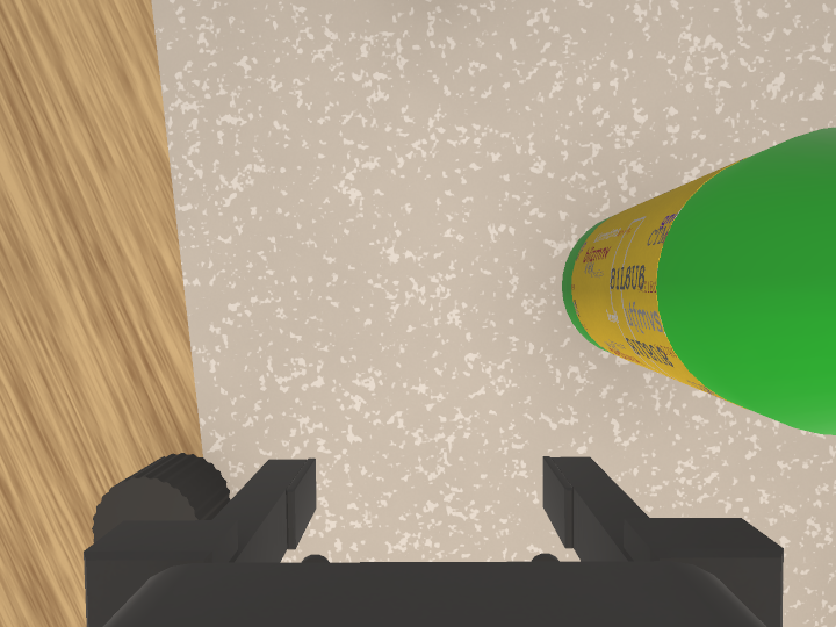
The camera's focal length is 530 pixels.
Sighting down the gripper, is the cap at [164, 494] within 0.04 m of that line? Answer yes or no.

no

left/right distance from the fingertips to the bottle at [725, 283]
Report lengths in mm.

right by 45 mm

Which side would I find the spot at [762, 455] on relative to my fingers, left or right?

right

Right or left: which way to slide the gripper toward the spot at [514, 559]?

right

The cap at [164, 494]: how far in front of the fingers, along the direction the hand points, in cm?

2.1 cm

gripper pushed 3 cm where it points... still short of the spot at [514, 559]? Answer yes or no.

yes

